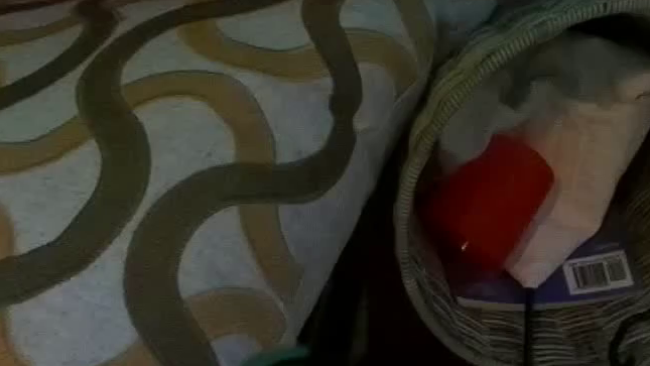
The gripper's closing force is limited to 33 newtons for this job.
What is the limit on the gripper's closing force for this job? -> The closing force is limited to 33 newtons.
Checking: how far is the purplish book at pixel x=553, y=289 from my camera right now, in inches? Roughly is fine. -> 23 in or so.
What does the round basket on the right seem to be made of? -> It seems to be made of woven wicker.
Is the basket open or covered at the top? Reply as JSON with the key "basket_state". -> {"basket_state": "open"}
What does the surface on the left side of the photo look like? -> It is a pale surface patterned with wavy green and tan bands.
